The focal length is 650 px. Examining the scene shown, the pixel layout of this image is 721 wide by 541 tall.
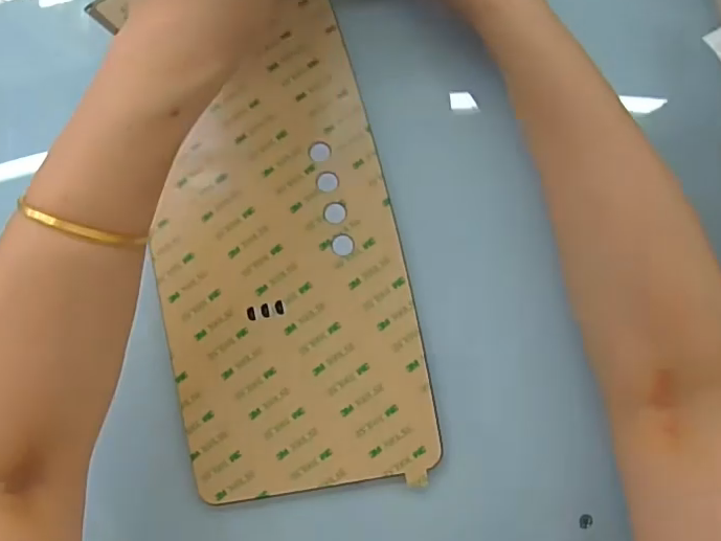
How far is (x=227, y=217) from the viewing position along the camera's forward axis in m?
0.340

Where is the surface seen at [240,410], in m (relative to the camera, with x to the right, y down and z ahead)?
(-0.062, 0.072, 0.322)

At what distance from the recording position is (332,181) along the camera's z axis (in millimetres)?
340

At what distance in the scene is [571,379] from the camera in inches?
12.79

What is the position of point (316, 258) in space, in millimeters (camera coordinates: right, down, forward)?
(-23, -6, 333)

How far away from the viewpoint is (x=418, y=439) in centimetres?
31.6

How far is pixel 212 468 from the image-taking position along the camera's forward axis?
317mm

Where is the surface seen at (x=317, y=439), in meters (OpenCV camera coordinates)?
(-0.021, 0.085, 0.318)

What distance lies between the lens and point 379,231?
335mm

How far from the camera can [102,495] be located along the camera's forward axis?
0.337 metres

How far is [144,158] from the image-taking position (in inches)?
9.67

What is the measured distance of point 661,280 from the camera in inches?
10.38
